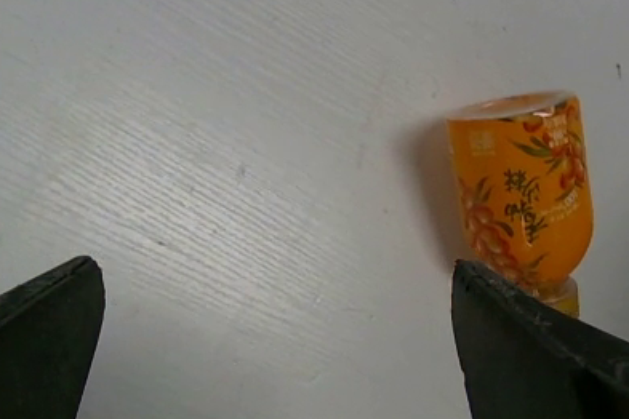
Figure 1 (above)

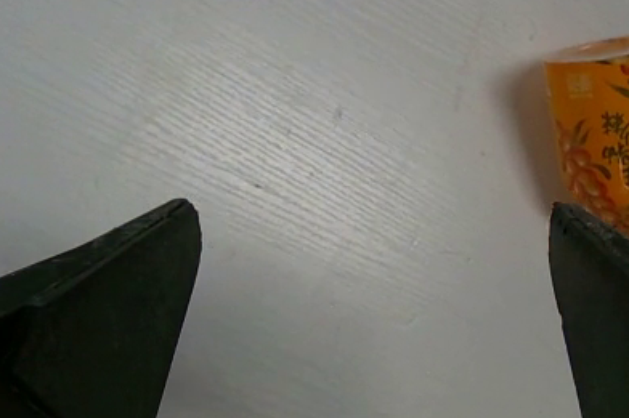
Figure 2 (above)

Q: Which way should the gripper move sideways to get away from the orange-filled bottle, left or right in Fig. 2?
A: left
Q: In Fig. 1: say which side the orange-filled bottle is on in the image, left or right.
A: right
